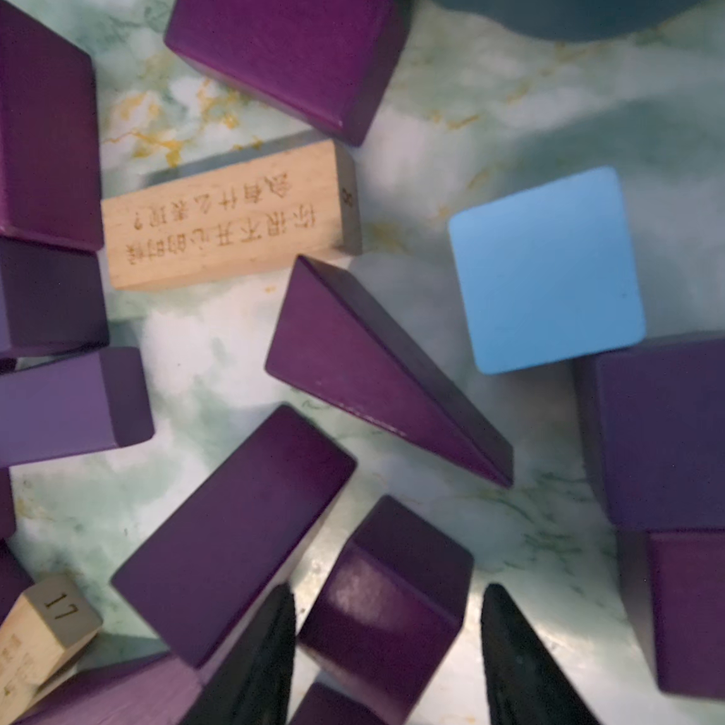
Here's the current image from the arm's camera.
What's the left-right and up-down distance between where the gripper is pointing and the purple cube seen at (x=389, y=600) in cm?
0.2 cm right, 0.6 cm up
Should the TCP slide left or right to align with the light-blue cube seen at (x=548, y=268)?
Right
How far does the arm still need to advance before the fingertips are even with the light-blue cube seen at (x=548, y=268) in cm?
Roughly 1.7 cm
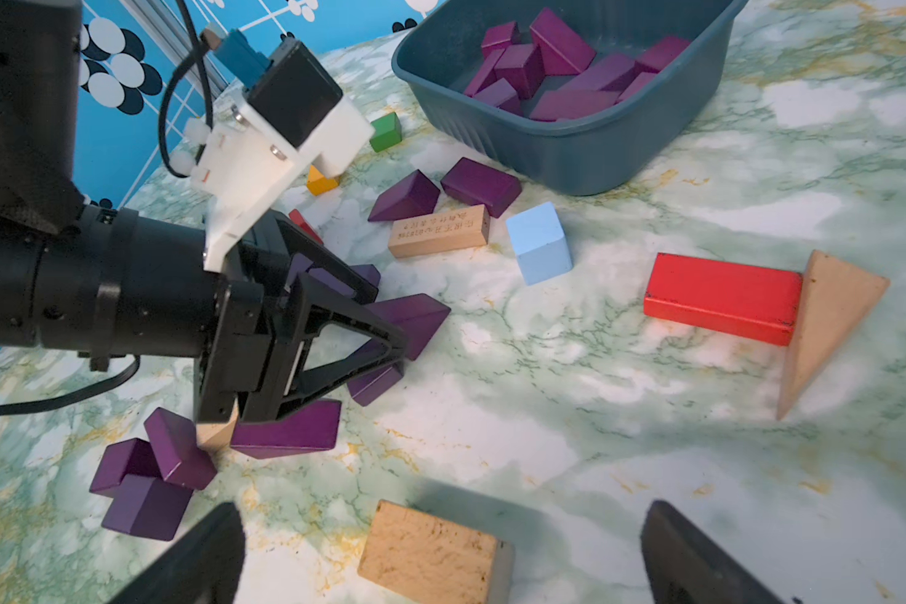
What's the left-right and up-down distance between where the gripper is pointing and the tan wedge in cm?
15.3 cm right, 0.5 cm up
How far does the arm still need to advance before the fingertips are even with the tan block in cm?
Roughly 4.1 cm
